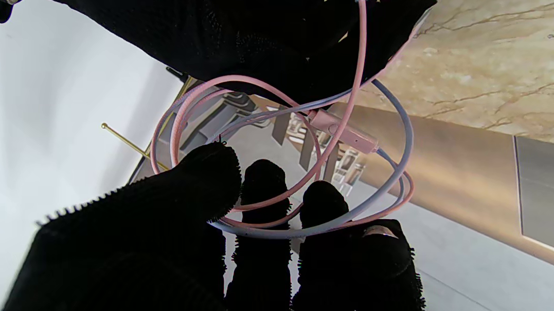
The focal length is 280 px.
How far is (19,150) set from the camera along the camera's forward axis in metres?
1.225

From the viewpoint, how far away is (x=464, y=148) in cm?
44.5

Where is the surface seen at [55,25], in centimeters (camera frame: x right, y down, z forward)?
(-95.1, -56.0, 116.6)

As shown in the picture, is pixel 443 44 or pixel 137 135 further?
pixel 137 135

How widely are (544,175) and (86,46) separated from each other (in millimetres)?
1591

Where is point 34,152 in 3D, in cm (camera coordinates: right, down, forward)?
(-115.7, -1.4, 126.4)

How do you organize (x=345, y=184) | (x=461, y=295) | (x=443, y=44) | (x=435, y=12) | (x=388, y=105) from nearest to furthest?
(x=435, y=12)
(x=443, y=44)
(x=461, y=295)
(x=388, y=105)
(x=345, y=184)

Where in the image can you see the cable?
(316, 171)

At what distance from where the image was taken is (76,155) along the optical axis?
137.5 cm

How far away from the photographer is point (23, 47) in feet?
3.700

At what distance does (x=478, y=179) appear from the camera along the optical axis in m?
0.421

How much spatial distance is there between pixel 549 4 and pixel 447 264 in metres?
0.328

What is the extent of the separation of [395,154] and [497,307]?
0.252 meters

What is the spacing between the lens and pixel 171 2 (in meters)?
0.102

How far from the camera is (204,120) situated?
934 mm

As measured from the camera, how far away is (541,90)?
29.1cm

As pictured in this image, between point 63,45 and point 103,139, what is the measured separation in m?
0.462

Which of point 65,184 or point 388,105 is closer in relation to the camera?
point 388,105
